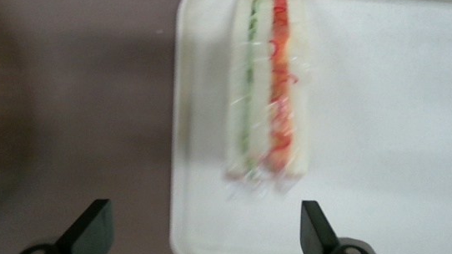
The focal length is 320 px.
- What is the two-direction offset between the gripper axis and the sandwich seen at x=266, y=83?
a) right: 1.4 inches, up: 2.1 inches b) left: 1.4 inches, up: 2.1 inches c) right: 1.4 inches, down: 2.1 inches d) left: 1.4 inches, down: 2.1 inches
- a
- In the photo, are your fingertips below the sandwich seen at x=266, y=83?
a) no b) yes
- b
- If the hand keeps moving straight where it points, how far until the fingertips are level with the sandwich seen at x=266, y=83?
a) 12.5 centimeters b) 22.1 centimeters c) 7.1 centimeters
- c
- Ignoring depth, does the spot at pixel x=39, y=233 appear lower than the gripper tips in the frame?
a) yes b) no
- a
